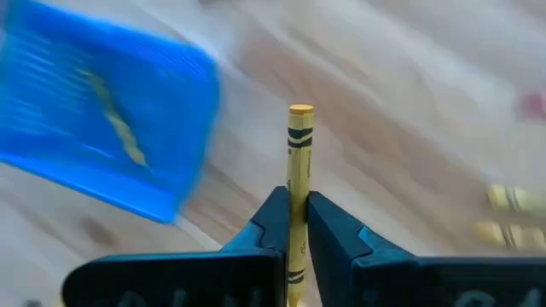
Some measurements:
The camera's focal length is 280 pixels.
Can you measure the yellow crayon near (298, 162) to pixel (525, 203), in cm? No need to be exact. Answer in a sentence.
The 3D distance between the yellow crayon near (298, 162) and pixel (525, 203) comes to 20 cm.
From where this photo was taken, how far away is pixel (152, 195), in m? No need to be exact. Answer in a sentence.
Pixel (152, 195) is at a depth of 0.20 m.
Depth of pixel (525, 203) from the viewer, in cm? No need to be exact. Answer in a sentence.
The z-distance from the camera to pixel (525, 203) is 20 cm.
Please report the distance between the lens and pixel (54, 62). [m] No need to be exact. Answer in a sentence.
In camera coordinates, pixel (54, 62) has a depth of 0.22 m.
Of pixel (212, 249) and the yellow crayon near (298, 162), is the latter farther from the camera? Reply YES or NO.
NO
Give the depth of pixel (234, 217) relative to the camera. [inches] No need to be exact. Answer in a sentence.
The range from the camera to pixel (234, 217) is 9 in.
